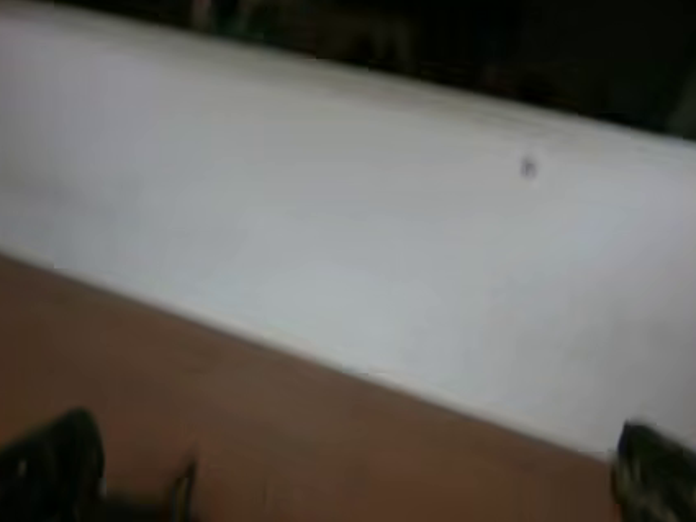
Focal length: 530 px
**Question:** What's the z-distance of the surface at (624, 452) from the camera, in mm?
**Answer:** Close to 91 mm.

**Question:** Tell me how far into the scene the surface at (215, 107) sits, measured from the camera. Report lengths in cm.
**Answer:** 69.0 cm from the camera.

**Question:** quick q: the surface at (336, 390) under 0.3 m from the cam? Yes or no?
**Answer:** no

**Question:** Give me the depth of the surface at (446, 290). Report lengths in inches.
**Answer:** 26.5 in from the camera.

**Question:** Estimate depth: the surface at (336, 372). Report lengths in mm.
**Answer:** I'd say 754 mm.

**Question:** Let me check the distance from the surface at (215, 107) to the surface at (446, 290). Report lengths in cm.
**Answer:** Looks like 38.1 cm.

